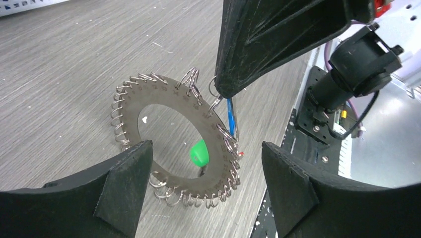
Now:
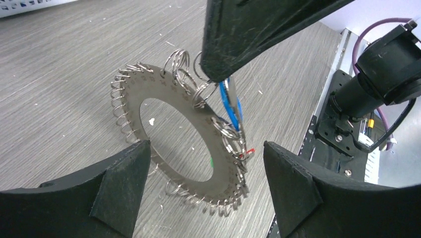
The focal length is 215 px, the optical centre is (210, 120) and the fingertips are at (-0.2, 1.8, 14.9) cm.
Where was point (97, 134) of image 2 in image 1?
[93, 133]
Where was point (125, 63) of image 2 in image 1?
[115, 64]
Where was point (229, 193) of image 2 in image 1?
[218, 187]
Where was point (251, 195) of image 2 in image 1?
[241, 183]
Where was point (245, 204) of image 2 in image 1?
[235, 192]
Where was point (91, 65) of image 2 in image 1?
[81, 66]
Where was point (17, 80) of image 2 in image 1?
[8, 83]
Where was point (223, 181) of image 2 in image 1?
[215, 176]
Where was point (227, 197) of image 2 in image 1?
[215, 191]
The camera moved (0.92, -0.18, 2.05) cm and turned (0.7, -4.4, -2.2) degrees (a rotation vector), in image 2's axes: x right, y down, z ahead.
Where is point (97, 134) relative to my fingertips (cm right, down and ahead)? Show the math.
Match in image 1: (93, 133)
Lens distortion: small
Without the rotation = (93, 133) rotated by (-0.7, 4.4, 2.2) degrees = (113, 131)
Disparity in x = 113 - 97 = 16 px
Pixels from centre = 113 - 210 = -97 px
Depth = (focal length * move right - pixels from centre * move ahead) / disparity = (215 * 0.92 - (-97) * 2.05) / 16 = (197.8 - (-198.85)) / 16 = 396.65 / 16 = 24.8 cm
Right of the camera: about -13.2 cm
Down from the camera: about 1.6 cm
Offset = (right, down, depth) - fingertips = (-13.2, 1.6, 24.8) - (-0.2, 1.8, 14.9) = (-13.0, -0.2, 9.9) cm
Is that point where the fingertips would close? no
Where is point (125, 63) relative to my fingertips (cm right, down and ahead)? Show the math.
Match in image 1: (115, 64)
Lens distortion: small
Without the rotation = (115, 64) rotated by (-0.7, 4.4, 2.2) degrees = (136, 65)
Disparity in x = 136 - 125 = 11 px
Pixels from centre = 136 - 210 = -74 px
Depth = (focal length * move right - pixels from centre * move ahead) / disparity = (215 * 0.92 - (-74) * 2.05) / 11 = (197.8 - (-151.7)) / 11 = 349.5 / 11 = 31.8 cm
Right of the camera = (x - centre x) * depth / focal length = (125 - 210) * 31.8 / 215 = -12.6 cm
Down from the camera = (y - centre y) * depth / focal length = (63 - 120) * 31.8 / 215 = -8.4 cm
Offset = (right, down, depth) - fingertips = (-12.6, -8.4, 31.8) - (-0.2, 1.8, 14.9) = (-12.4, -10.2, 16.9) cm
Is that point where the fingertips would close? no
